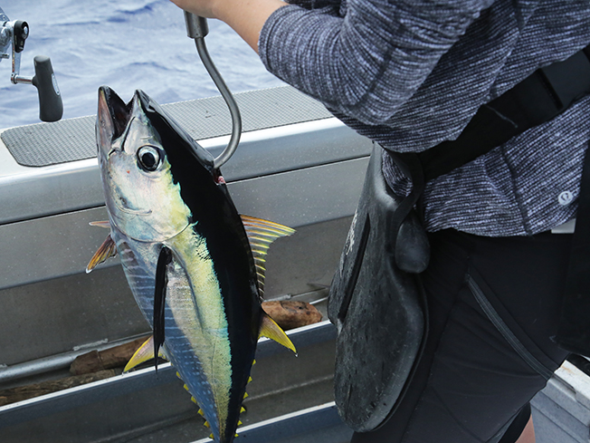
What's the depth of the black fighting belt pad located at x=377, y=305 in this frame, in cm? Digits only.
117.6
camera to pixel x=517, y=251 distance pls
Answer in cm. Digits only.
103.5
Need depth of pixel x=465, y=81 from the camera. Answer in cm. Digits only.
92.7
Where along the depth axis is pixel x=562, y=198, counting from the camera, in cm? Digits only.
98.2
Estimate the camera's range to pixel x=158, y=170. Answer in cm. Digits only.
111.7
